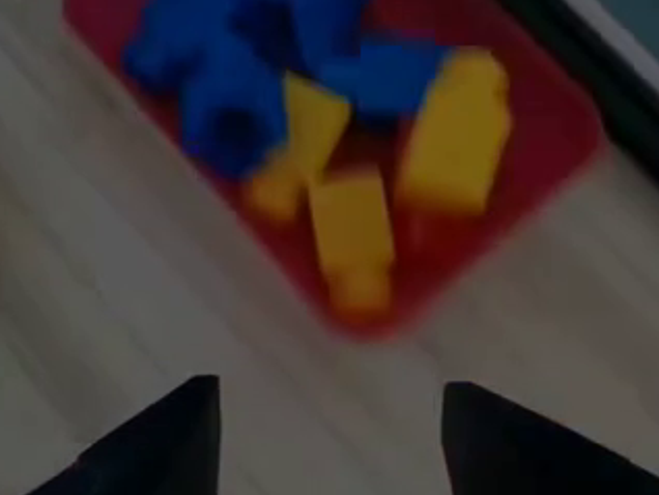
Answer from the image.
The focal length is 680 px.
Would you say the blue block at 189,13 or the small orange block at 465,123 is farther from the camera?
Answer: blue block
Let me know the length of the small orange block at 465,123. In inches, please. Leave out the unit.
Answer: 2.5
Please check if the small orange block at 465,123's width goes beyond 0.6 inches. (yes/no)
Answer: Yes
